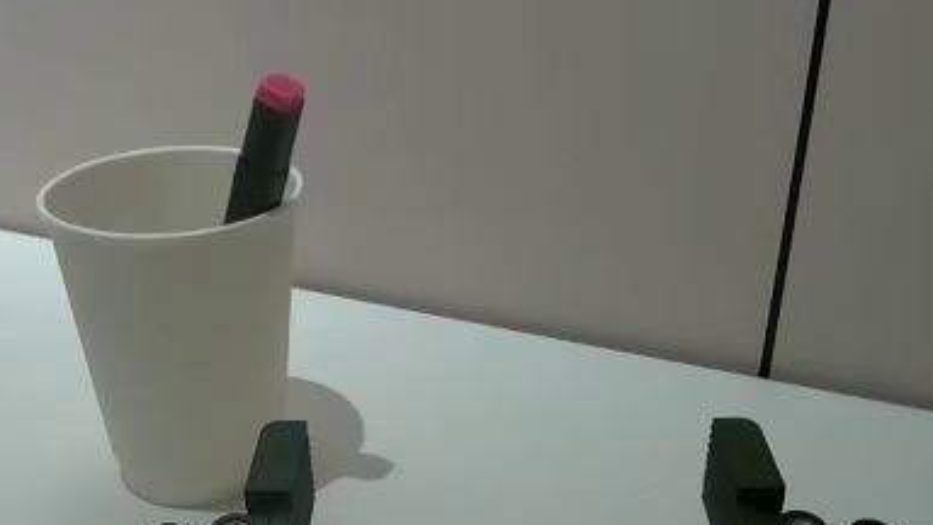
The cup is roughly 6.9 cm across.
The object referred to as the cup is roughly 13.0 cm long.
